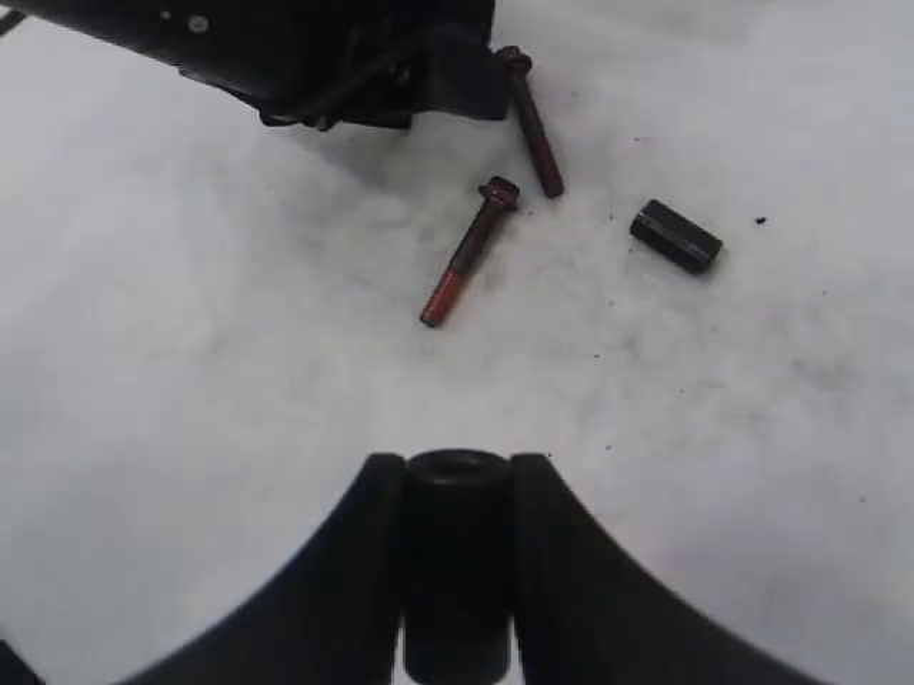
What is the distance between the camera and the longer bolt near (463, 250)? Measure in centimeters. The longer bolt near (463, 250) sits about 31.0 centimetres away.
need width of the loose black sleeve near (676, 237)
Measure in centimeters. About 1.7 centimetres.
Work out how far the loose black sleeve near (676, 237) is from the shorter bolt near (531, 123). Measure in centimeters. Approximately 8.6 centimetres.
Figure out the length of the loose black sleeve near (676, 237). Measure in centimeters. 3.6 centimetres.
